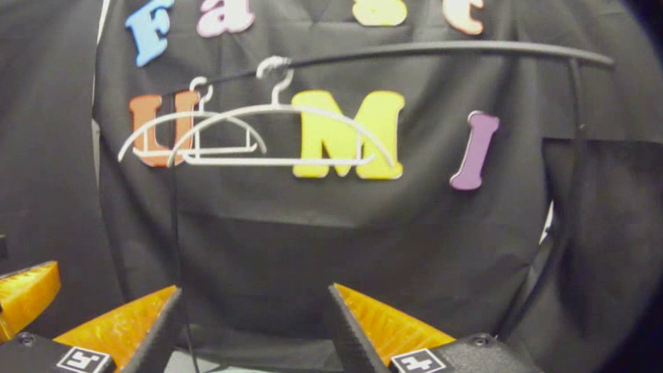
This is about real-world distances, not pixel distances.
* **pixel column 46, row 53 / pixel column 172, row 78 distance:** 600 millimeters
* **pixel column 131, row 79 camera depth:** 854 millimeters
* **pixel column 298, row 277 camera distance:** 978 millimeters
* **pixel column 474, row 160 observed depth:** 891 millimeters
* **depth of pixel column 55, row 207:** 686 millimeters
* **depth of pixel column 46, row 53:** 554 millimeters
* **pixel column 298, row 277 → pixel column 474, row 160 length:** 773 millimeters
